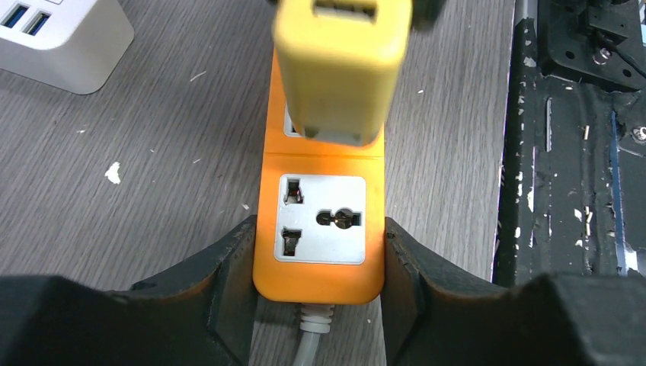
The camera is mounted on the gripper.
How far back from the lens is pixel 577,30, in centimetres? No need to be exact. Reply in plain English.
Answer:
Pixel 577,30 sits 22 centimetres from the camera.
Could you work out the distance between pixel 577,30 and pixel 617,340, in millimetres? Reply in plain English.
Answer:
The real-world distance between pixel 577,30 and pixel 617,340 is approximately 264 millimetres.
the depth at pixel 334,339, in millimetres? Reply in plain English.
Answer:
Pixel 334,339 has a depth from the camera of 144 millimetres.
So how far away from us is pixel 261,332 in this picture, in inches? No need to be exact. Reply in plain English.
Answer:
Pixel 261,332 appears at a camera distance of 6 inches.
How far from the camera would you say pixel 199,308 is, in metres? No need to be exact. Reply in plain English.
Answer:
The z-distance from the camera to pixel 199,308 is 0.07 metres.
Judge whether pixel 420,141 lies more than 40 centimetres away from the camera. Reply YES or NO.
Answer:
NO
